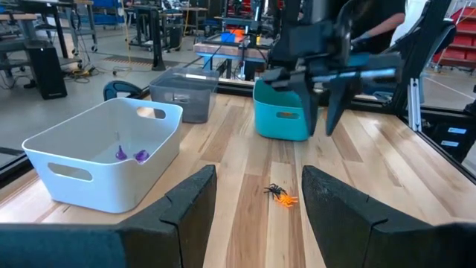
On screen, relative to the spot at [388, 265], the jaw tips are higher.
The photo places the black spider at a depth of 0.372 meters.
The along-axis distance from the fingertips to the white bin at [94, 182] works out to 0.146 meters.
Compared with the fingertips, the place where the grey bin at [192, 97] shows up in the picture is higher.
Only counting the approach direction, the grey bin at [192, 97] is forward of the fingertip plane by 0.424 meters.
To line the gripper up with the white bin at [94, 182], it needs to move 0.179 meters left.
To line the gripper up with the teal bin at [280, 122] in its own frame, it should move 0.071 meters right and 0.086 meters down.
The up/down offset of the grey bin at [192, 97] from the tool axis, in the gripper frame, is 0.044 meters down.
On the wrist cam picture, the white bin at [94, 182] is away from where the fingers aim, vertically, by 0.090 meters down.
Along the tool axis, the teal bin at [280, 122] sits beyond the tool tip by 0.375 meters.
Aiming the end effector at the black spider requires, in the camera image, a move down.
